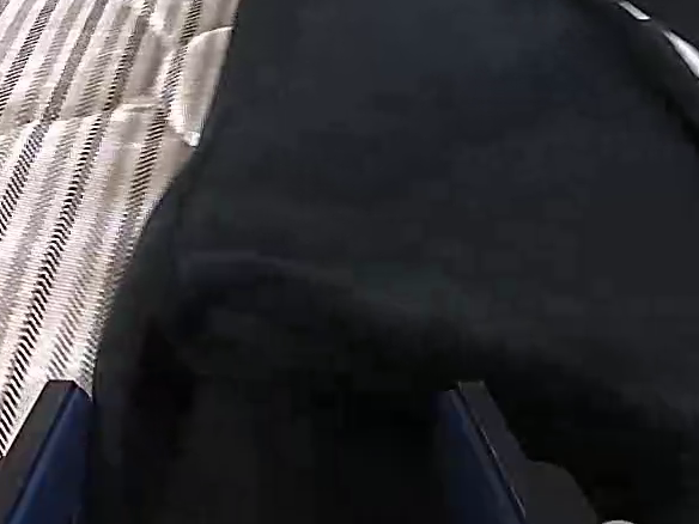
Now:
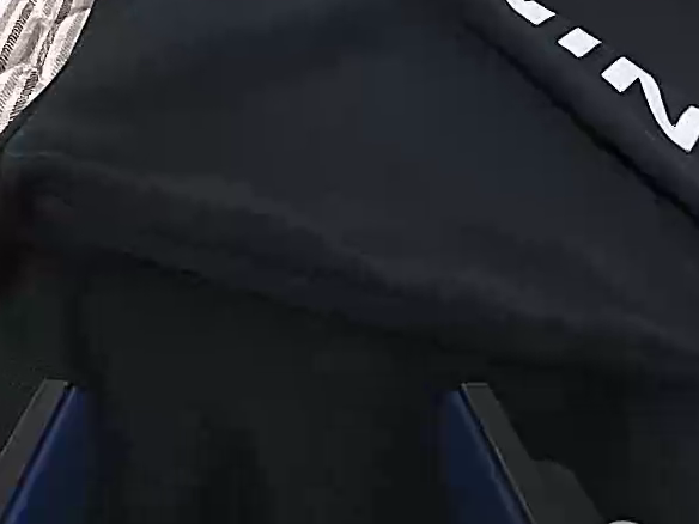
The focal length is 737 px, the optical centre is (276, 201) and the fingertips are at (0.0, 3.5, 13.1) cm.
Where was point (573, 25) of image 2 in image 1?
out of view
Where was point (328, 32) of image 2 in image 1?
[523, 89]
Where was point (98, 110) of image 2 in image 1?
[285, 188]
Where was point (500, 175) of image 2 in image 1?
out of view
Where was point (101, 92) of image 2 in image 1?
[281, 159]
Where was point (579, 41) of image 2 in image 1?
out of view
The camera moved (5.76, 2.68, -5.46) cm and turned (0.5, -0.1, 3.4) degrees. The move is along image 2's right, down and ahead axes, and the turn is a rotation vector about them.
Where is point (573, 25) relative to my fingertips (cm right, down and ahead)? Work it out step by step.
Same point in image 1: out of view, so can't triangulate
Depth by eye ~ 31.3 cm
Right of the camera ~ 13.7 cm
Down from the camera ~ -8.1 cm
Offset = (right, down, depth) - fingertips = (13.7, -8.1, 31.3) - (0.0, 3.5, 13.1) = (13.7, -11.6, 18.2) cm
Between the fingers? no
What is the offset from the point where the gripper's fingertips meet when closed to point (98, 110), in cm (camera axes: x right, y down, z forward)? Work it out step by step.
Same point in image 1: (285, 188)
Lens distortion: small
Without the rotation = (285, 188) rotated by (-0.5, 0.1, -3.4) degrees = (286, 194)
Disparity in x = 286 - 98 = 188 px
Pixels from centre = 286 - 276 = 10 px
Depth = (focal length * move right - pixels from centre * move ahead) / disparity = (737 * 5.76 - 10 * (-5.46)) / 188 = (4245.12 - (-54.6)) / 188 = 4299.72 / 188 = 22.9 cm
Right of the camera ~ -5.7 cm
Down from the camera ~ -2.9 cm
Offset = (right, down, depth) - fingertips = (-5.7, -2.9, 22.9) - (0.0, 3.5, 13.1) = (-5.7, -6.4, 9.8) cm
Between the fingers? no
